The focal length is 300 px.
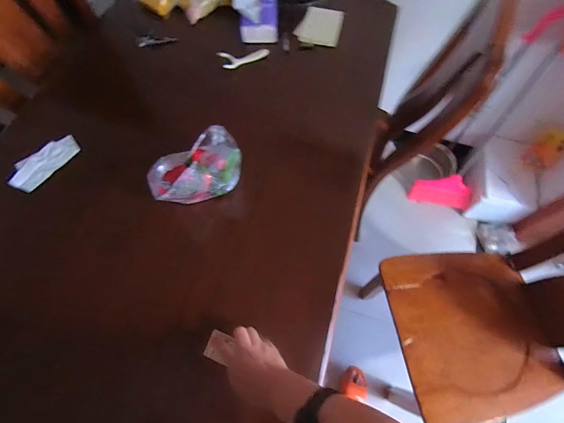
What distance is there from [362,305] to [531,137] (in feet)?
3.17

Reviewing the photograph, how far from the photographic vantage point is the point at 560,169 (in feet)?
3.91

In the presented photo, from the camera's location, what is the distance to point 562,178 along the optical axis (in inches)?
46.78

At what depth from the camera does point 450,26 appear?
0.88 m

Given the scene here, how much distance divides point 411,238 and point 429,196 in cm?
21.5

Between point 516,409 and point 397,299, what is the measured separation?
1.240 ft

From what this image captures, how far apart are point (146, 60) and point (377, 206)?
3.709 ft

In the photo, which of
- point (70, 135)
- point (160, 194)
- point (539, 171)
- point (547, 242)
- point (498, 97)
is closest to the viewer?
point (160, 194)

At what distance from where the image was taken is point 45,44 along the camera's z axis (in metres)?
1.02

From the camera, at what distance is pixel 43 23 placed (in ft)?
3.37

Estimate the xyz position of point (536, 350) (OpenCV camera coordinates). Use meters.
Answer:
(0.691, 0.379, 0.825)

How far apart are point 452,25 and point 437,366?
37.50 inches

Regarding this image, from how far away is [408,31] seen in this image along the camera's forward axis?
0.95m

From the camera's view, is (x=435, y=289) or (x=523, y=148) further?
(x=523, y=148)

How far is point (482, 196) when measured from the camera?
1288mm

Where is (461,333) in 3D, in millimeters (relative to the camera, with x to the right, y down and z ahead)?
(496, 337, 838)

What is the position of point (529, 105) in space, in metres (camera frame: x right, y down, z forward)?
(0.868, -0.373, 1.066)

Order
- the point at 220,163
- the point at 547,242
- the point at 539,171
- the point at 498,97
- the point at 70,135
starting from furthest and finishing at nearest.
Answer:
the point at 539,171, the point at 498,97, the point at 547,242, the point at 70,135, the point at 220,163

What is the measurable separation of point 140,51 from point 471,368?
1.29m

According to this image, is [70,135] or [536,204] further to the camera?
[536,204]

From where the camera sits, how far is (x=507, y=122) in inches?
44.26

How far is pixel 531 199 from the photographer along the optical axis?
1.28 meters

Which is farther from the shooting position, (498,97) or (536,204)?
(536,204)
